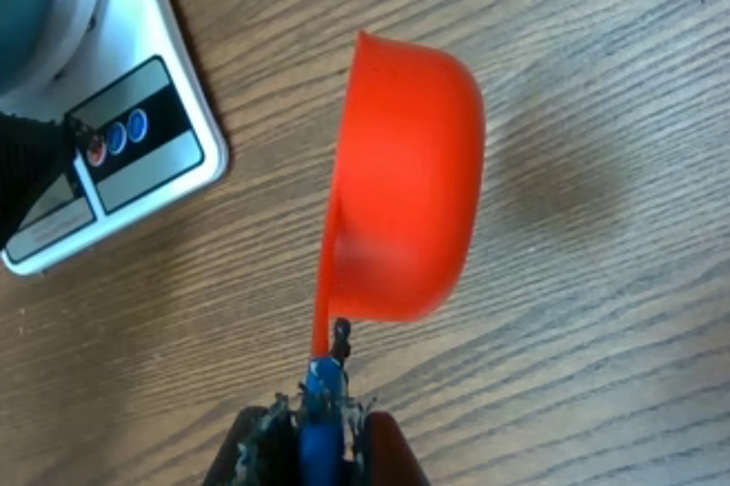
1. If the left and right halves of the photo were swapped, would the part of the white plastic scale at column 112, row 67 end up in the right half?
Yes.
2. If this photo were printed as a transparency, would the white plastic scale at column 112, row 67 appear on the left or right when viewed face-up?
Left.
